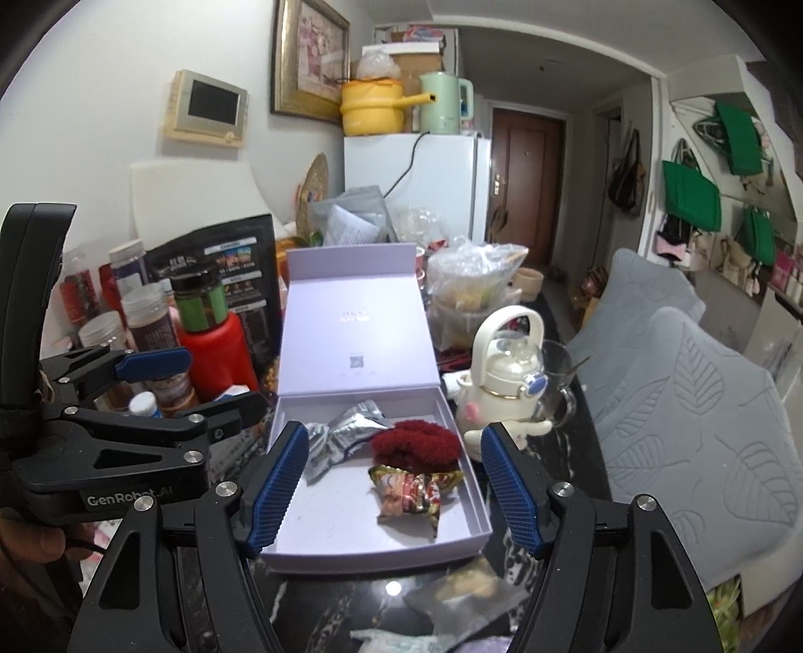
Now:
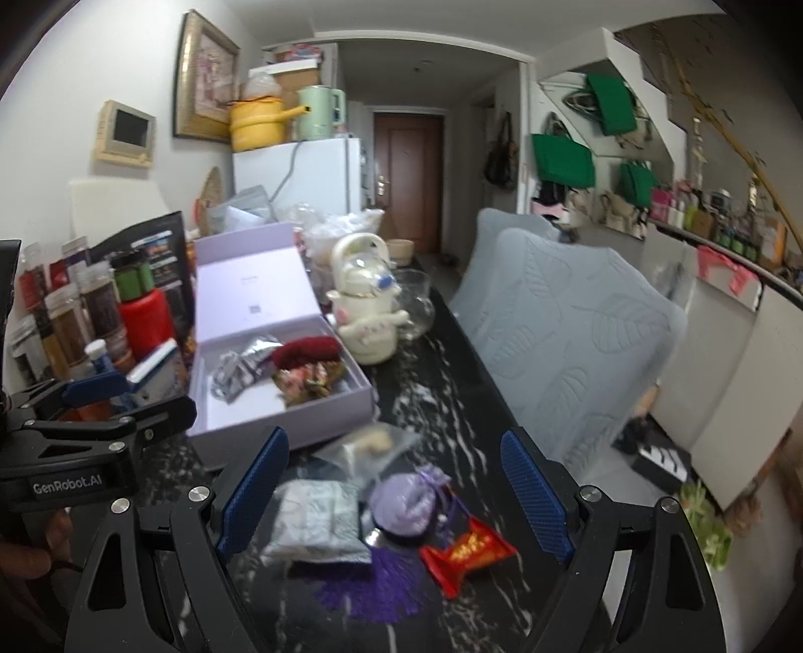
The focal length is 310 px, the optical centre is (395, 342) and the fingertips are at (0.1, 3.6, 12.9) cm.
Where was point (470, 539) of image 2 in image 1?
out of view
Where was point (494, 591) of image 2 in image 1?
out of view
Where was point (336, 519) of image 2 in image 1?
out of view
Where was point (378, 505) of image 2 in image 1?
out of view
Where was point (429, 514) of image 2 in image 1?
out of view
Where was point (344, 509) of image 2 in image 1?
out of view
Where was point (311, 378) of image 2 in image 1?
[421, 500]
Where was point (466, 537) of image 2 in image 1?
out of view
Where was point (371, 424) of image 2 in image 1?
[476, 559]
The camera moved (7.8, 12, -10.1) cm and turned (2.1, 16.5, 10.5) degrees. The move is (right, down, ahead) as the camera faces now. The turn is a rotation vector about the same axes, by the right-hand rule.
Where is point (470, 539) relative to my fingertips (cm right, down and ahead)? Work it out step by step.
Match in image 1: out of view, so can't triangulate
Estimated depth ≈ 20.5 cm
Right of the camera ≈ 6.0 cm
Down from the camera ≈ 15.6 cm
From the fingertips = (right, down, depth) - fingertips = (6.0, 15.6, 20.5) - (0.1, 3.6, 12.9) = (5.9, 12.0, 7.6) cm
Between the fingers? no
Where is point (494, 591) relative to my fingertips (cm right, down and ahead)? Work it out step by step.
Match in image 1: out of view, so can't triangulate
Estimated depth ≈ 18.8 cm
Right of the camera ≈ 8.3 cm
Down from the camera ≈ 21.0 cm
From the fingertips = (right, down, depth) - fingertips = (8.3, 21.0, 18.8) - (0.1, 3.6, 12.9) = (8.2, 17.4, 5.9) cm
Between the fingers? no
